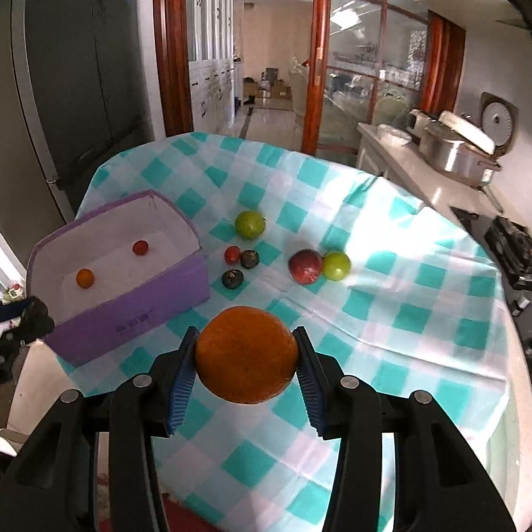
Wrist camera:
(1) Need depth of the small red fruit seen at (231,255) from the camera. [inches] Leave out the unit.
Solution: 19.6
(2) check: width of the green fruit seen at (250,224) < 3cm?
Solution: Nope.
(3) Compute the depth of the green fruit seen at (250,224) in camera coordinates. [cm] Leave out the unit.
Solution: 53.2
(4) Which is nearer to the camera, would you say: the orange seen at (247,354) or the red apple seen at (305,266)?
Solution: orange
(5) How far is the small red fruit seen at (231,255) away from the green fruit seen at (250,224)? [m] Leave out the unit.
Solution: 0.084
